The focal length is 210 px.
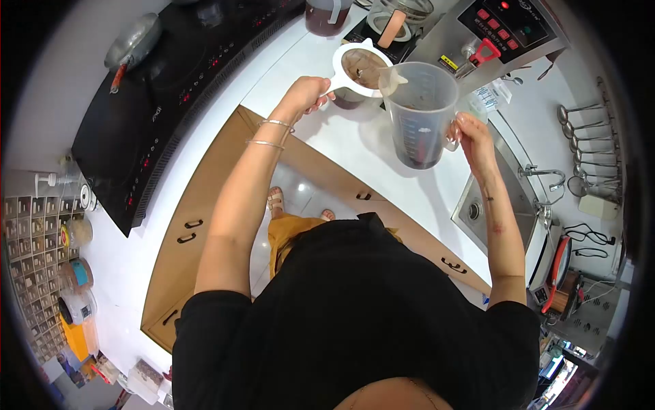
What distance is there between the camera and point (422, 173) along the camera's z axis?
522mm

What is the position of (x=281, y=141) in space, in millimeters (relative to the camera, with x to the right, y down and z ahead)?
(-61, -109, 305)

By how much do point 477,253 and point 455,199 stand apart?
0.223 m

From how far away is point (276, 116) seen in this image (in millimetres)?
280

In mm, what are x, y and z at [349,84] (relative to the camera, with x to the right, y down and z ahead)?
(52, -237, 334)

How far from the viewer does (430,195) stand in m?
0.531

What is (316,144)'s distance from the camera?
0.489 metres

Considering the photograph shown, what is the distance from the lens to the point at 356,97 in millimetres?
396

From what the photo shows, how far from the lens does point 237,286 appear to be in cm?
21.8

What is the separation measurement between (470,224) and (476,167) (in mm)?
682

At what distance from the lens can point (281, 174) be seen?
4.083 feet

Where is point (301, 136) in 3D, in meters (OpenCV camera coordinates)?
(-0.048, -0.184, 0.482)

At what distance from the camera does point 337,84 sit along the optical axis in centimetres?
32.9

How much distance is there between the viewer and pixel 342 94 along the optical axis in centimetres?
41.3
